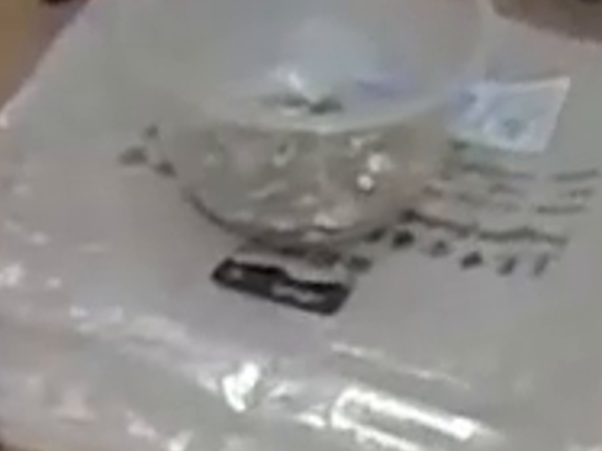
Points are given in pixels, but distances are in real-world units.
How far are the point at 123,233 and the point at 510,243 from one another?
0.119 metres

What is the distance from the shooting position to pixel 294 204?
0.600 meters

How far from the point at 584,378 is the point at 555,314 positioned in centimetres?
2.9

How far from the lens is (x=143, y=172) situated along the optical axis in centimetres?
63.1

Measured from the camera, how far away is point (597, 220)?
0.600 m

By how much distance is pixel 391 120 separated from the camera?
2.013 ft

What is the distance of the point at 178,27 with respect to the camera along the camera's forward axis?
0.673 m

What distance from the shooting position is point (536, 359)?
0.556 meters

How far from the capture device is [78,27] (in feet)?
2.183

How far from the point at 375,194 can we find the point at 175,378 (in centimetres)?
9.1

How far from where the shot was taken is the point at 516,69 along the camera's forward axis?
0.671 metres

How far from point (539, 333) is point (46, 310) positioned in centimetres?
14.3

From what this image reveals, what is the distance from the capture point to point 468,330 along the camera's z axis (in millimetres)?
570

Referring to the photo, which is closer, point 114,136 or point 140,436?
point 140,436

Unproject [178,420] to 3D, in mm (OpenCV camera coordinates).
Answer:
(-35, 56, 557)

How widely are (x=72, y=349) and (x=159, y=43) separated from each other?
0.437 ft

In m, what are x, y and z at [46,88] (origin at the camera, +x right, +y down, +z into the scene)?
(-0.081, -0.044, 0.637)

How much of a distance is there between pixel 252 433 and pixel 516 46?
201 mm

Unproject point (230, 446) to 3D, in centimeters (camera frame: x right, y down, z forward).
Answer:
(-1.9, 6.1, 53.5)
